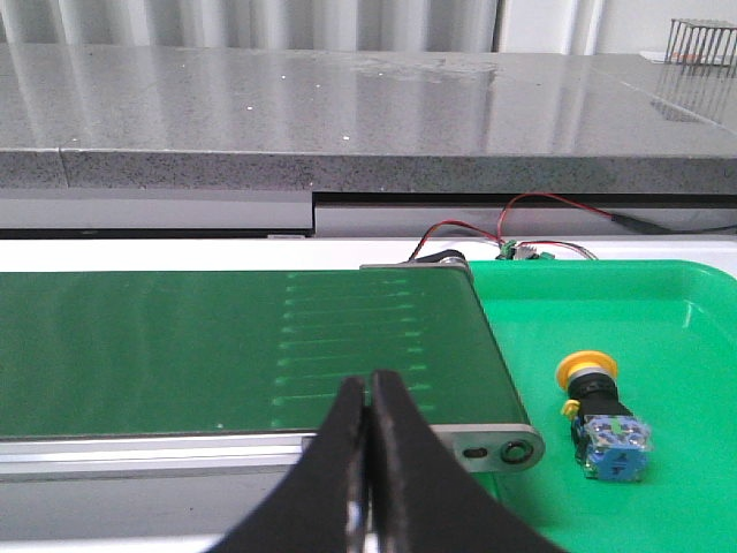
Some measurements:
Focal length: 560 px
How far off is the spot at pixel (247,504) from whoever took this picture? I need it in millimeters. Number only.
283

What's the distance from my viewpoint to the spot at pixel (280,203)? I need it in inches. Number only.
20.7

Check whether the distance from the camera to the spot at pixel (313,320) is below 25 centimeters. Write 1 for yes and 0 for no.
0

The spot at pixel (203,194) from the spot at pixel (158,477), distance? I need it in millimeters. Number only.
302

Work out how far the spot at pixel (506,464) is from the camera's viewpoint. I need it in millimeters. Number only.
270

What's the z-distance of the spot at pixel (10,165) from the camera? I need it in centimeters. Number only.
48.3

